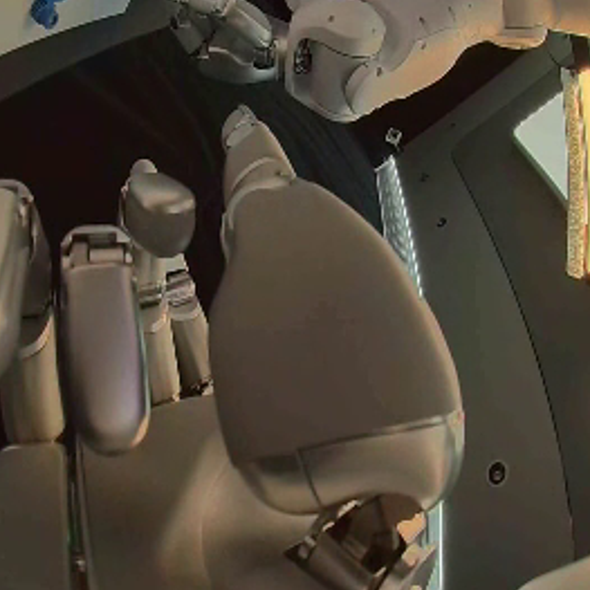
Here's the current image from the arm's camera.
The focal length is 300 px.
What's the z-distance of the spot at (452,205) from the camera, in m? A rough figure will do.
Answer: approximately 2.06 metres
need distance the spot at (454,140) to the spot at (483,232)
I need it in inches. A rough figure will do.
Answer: approximately 36 inches
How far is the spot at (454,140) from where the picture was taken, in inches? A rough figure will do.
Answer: approximately 92 inches
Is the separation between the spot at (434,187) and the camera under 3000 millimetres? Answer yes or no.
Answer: yes
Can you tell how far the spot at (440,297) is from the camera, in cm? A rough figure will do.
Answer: approximately 181 centimetres
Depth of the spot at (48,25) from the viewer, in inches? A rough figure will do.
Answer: approximately 6 inches
